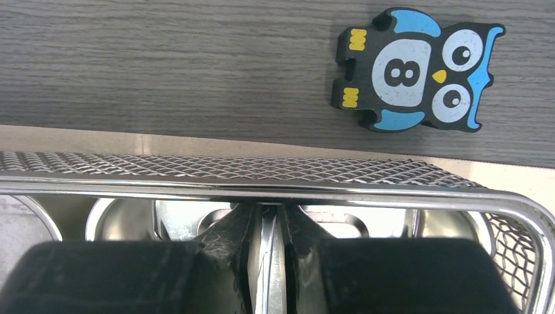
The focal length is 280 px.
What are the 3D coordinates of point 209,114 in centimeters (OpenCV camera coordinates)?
(-3.4, -2.4, 14.7)

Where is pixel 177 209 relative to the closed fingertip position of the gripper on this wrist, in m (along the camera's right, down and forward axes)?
(-0.050, 0.009, 0.005)

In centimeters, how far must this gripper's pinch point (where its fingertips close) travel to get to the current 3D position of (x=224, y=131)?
4.1

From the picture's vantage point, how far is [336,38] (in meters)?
0.138

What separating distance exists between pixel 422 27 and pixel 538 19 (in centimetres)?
6.7

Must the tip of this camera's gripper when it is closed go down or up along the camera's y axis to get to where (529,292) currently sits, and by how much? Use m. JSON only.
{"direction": "down", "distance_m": 0.027}

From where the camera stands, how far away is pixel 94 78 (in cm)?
14.3

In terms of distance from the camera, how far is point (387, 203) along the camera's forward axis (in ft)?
0.288

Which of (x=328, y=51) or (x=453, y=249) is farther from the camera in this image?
(x=328, y=51)

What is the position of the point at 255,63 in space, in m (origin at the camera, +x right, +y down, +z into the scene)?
(-0.009, -0.048, 0.141)

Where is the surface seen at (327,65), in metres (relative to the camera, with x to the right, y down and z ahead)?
(0.027, -0.047, 0.141)

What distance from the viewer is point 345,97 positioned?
5.02 inches

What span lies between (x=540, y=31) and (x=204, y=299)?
18.8 cm

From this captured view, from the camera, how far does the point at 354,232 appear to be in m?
0.160

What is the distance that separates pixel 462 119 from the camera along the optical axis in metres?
0.129

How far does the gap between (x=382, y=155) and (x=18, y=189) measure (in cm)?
15.3

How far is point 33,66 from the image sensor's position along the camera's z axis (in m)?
0.141

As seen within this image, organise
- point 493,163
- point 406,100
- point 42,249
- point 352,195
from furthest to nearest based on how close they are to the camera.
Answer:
point 493,163, point 406,100, point 352,195, point 42,249

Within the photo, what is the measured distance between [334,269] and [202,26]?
0.136m

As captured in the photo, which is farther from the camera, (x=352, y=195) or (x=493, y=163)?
(x=493, y=163)

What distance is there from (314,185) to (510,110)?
12.7cm

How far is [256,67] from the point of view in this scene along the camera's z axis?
0.464 feet

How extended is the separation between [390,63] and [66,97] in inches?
6.32

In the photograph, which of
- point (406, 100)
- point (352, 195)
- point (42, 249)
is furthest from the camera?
point (406, 100)

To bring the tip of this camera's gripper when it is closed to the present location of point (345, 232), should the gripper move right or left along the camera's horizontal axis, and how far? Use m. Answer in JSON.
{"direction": "right", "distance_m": 0.043}

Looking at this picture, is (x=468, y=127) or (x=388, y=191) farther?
(x=468, y=127)

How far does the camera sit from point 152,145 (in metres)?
0.151
